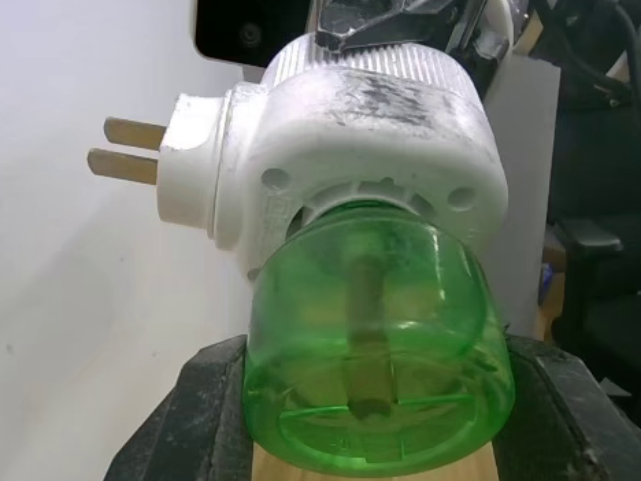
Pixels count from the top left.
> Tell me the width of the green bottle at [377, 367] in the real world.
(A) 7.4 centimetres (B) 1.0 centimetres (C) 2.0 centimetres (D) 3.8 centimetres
D
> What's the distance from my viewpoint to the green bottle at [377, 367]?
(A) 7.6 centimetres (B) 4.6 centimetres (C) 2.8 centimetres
A
